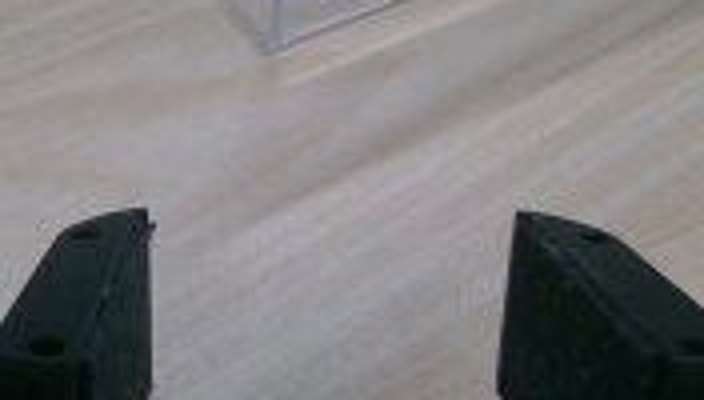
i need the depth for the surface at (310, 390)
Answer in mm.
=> The camera is 131 millimetres from the surface at (310, 390).
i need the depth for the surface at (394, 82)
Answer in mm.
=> The camera is 171 millimetres from the surface at (394, 82).
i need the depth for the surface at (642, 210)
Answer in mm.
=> The camera is 162 millimetres from the surface at (642, 210).
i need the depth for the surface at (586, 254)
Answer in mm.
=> The camera is 94 millimetres from the surface at (586, 254).
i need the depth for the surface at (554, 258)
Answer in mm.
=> The camera is 93 millimetres from the surface at (554, 258).
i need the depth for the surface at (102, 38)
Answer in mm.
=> The camera is 166 millimetres from the surface at (102, 38).
